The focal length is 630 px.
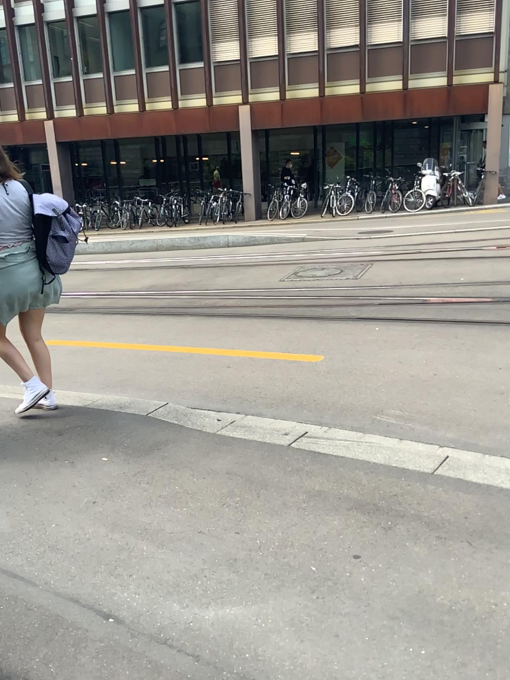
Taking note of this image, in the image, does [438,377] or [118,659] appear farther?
[438,377]

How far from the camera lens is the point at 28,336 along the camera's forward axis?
4142mm

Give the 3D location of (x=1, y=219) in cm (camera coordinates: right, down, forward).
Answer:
(-146, -69, 367)

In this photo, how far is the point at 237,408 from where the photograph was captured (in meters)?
4.04

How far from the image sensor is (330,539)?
2476 millimetres

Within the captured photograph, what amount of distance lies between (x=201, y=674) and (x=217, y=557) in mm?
587

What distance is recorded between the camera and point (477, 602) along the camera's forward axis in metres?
2.07

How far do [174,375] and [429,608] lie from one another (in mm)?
3139

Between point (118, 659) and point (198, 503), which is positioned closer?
point (118, 659)

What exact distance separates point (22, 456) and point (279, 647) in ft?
6.59

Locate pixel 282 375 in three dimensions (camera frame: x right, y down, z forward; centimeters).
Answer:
(20, 26, 466)

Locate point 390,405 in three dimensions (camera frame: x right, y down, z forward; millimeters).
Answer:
(843, 405, 3942)

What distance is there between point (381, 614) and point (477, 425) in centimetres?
175

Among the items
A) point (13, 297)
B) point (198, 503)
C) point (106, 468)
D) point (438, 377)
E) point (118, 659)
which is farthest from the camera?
point (438, 377)

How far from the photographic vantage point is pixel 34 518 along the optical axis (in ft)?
9.02

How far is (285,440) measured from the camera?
346cm

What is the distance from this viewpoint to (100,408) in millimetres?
4085

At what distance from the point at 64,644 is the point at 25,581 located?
0.41 m

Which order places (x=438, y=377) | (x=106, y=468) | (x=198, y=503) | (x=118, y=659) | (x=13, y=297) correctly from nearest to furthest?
(x=118, y=659)
(x=198, y=503)
(x=106, y=468)
(x=13, y=297)
(x=438, y=377)

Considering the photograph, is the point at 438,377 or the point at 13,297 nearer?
the point at 13,297

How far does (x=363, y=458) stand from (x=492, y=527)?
2.65 ft

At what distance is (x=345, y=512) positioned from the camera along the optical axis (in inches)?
105

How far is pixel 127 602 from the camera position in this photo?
7.15 ft
